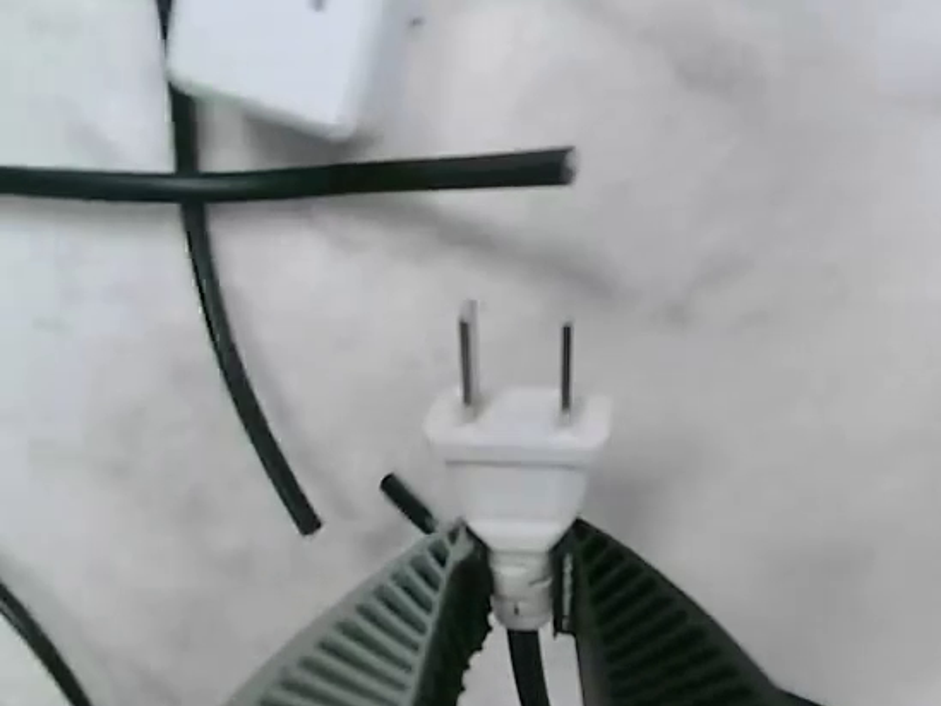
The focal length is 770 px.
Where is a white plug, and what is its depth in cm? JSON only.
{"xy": [305, 57], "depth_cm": 11.5}
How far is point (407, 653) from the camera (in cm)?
9.0
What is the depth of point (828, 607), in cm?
16.2
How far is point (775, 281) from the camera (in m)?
0.140
